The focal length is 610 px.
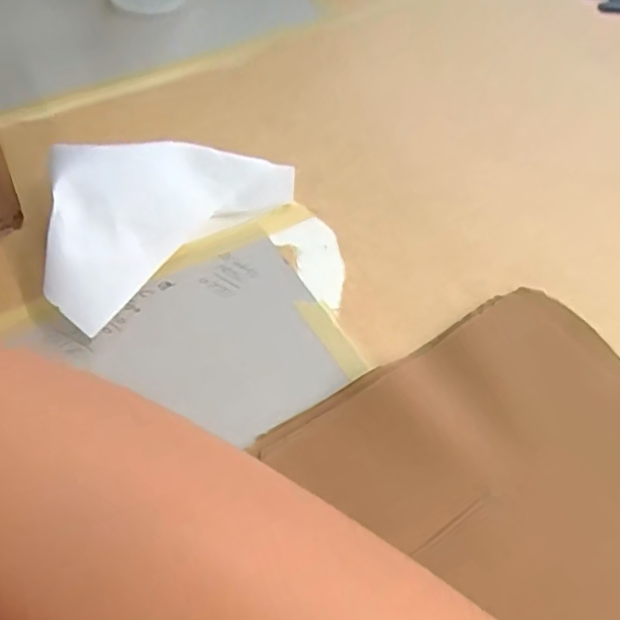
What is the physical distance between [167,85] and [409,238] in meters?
0.221

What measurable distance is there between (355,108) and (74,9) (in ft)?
0.859

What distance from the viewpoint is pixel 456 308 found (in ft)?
1.196

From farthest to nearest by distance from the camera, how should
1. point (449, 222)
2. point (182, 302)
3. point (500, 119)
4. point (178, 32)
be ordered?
1. point (178, 32)
2. point (500, 119)
3. point (449, 222)
4. point (182, 302)

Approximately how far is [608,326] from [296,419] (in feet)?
0.645

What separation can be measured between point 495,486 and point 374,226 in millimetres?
179

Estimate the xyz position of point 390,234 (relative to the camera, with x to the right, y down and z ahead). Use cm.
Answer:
(5.2, -4.8, 39.2)

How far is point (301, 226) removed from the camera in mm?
396

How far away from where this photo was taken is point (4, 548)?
126mm

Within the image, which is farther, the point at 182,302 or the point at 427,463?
the point at 182,302

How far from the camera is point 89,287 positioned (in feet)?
1.098

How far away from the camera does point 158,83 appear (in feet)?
1.496

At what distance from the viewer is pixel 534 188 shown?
41.3 cm

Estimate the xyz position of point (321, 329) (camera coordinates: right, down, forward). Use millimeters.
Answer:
(7, 11, 352)

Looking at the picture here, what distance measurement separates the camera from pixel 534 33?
0.513 m

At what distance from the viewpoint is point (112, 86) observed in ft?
1.414

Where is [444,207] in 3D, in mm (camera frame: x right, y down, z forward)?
(87, -66, 398)

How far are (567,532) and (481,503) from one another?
40mm

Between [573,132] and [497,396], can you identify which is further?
[573,132]

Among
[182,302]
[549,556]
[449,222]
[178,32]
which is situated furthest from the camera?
[178,32]

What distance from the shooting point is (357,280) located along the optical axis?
373mm

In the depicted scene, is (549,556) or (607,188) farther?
(607,188)

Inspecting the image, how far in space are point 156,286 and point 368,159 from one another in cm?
16.7
